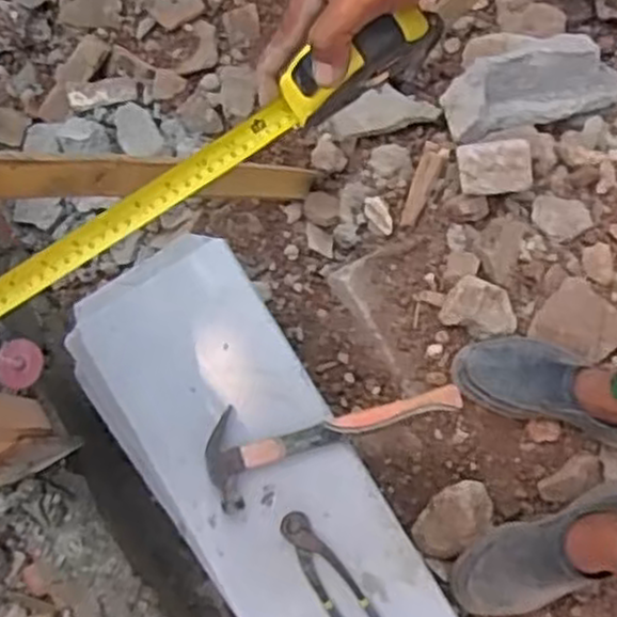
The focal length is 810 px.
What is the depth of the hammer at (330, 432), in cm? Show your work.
Opposite edges: (218, 492), (455, 385)
Physical span across the view ≈ 28.5 cm
Span in the image = √((455 - 218)² + (492 - 385)²) = 260 px
Depth = focal length · physical span / span in the image = 810 · 28.5 / 260 = 88.8 cm
